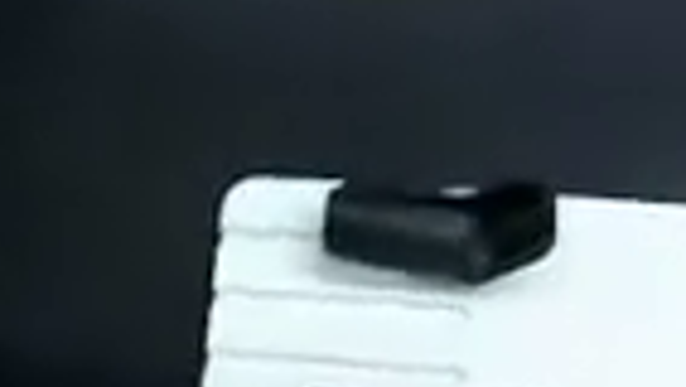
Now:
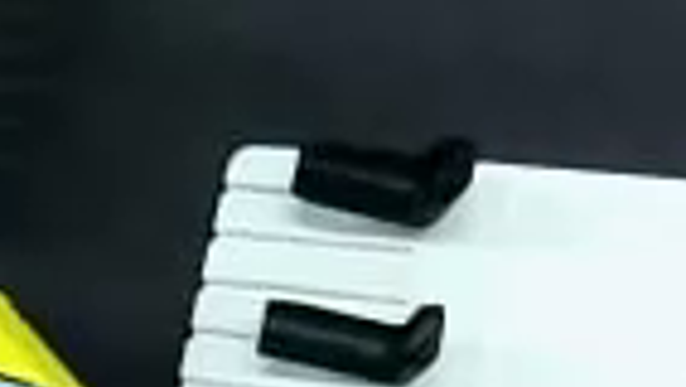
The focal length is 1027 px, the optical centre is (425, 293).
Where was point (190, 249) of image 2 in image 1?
[187, 310]
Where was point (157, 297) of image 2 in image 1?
[149, 371]
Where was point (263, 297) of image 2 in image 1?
[294, 379]
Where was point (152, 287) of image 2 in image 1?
[141, 358]
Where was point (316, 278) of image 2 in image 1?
[353, 347]
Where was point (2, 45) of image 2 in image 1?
out of view
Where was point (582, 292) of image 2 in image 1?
[668, 353]
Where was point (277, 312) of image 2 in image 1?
out of view
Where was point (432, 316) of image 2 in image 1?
out of view
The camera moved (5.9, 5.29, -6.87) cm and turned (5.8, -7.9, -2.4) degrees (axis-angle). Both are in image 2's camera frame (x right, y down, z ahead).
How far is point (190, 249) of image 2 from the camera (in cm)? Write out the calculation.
Same point in image 1: (187, 310)
Lens distortion: small
Without the rotation = (187, 310) rotated by (-5.8, 7.9, 2.4) degrees = (329, 406)
Shift in y = 406 - 249 = 157 px
Pixels from centre = 406 - 293 = 113 px
Depth = (focal length × move down - pixels from centre × move ahead) / shift = (1027 × 5.29 - 113 × (-6.87)) / 157 = (5432.83 - (-776.31)) / 157 = 6209.14 / 157 = 39.5 cm
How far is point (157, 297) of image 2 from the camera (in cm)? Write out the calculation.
Same point in image 1: (149, 371)
Lens distortion: too large to triangulate
Depth ≈ 39.0 cm
